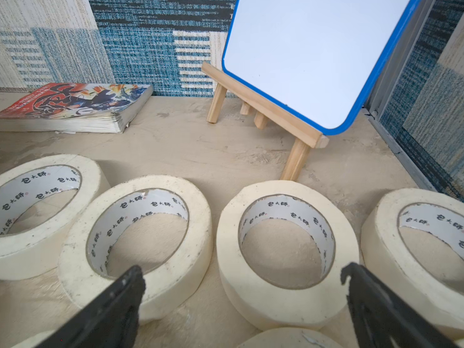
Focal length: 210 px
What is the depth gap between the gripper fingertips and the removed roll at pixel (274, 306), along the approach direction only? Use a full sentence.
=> Depth-wise, along the approach, the removed roll at pixel (274, 306) lies in front of the fingers by 2.2 cm.
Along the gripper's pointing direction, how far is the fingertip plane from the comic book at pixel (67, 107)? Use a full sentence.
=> The forward distance from the fingertips along the gripper's pointing direction to the comic book at pixel (67, 107) is 28.4 cm.
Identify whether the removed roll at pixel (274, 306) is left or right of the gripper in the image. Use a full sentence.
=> From the hand's current position, the removed roll at pixel (274, 306) is to the right.
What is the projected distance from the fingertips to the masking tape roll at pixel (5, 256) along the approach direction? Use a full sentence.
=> Ignoring sideways offset, the masking tape roll at pixel (5, 256) is ahead of the fingertips along the tool axis by 4.8 cm.
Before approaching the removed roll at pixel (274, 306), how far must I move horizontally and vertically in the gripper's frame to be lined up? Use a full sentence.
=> The alignment correction needed for the removed roll at pixel (274, 306) in the tool frame is 1.7 cm right and 5.7 cm down.
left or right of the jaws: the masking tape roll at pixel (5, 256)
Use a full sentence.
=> To line up with the masking tape roll at pixel (5, 256), the gripper must shift left.
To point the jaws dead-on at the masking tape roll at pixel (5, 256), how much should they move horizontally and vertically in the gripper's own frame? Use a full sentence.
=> The in-plane displacement from the gripper axis to the masking tape roll at pixel (5, 256) amounts to 18.5 cm left and 4.6 cm down.
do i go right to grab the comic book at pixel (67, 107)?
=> No.
